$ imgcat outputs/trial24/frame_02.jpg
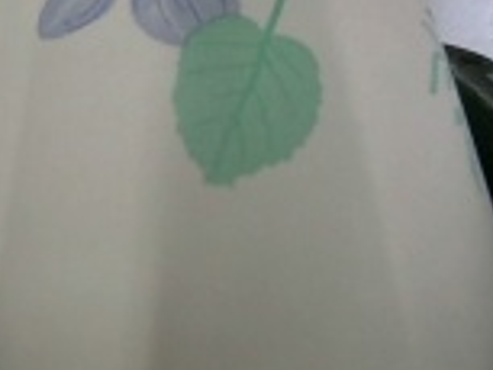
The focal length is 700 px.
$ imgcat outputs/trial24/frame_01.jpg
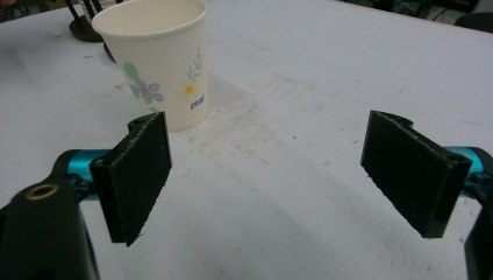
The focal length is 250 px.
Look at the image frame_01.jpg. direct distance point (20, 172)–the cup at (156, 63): 126mm
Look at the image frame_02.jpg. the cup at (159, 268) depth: 61mm
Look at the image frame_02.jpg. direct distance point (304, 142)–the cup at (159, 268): 18mm
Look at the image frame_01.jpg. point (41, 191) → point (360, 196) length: 151mm
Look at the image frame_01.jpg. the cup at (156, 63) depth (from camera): 152mm
